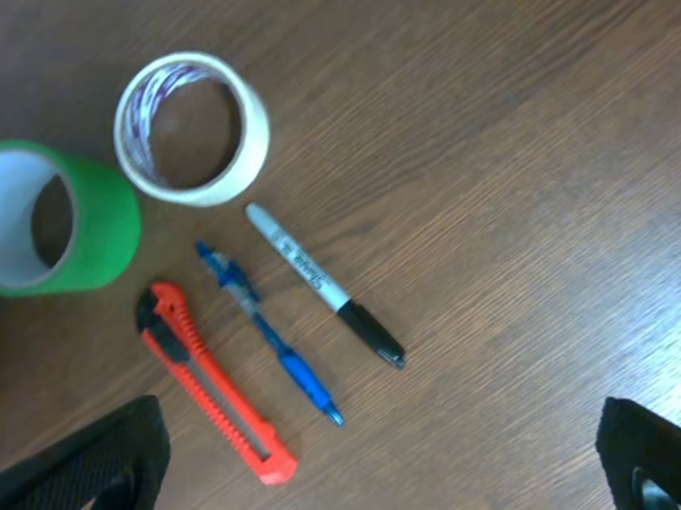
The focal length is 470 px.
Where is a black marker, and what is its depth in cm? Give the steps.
Position in the image: (359, 321)
Opposite edges: (247, 208), (404, 364)
Apparent span = sqrt((404 - 247)**2 + (364 - 208)**2) = 221 px
Physical span ~ 13.6 cm
Depth = focal length * physical span / apparent span = 470 * 13.6 / 221 = 28.9 cm
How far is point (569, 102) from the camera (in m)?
0.276
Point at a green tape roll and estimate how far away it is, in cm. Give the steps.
Position in the image: (6, 174)
Opposite edges: (43, 147), (43, 293)
Apparent span = 293 - 147 = 146 px
Physical span ~ 8.3 cm
Depth = focal length * physical span / apparent span = 470 * 8.3 / 146 = 26.7 cm
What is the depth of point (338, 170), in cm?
29.2
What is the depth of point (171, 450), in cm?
30.3
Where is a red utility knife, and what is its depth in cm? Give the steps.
Position in the image: (168, 332)
Opposite edges: (145, 290), (277, 483)
Apparent span = sqrt((277 - 145)**2 + (483 - 290)**2) = 234 px
Physical span ~ 14.9 cm
Depth = focal length * physical span / apparent span = 470 * 14.9 / 234 = 29.9 cm
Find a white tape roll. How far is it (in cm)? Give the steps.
Position in the image: (181, 69)
Opposite edges: (115, 115), (267, 141)
Apparent span = sqrt((267 - 115)**2 + (141 - 115)**2) = 154 px
Physical span ~ 9.4 cm
Depth = focal length * physical span / apparent span = 470 * 9.4 / 154 = 28.7 cm
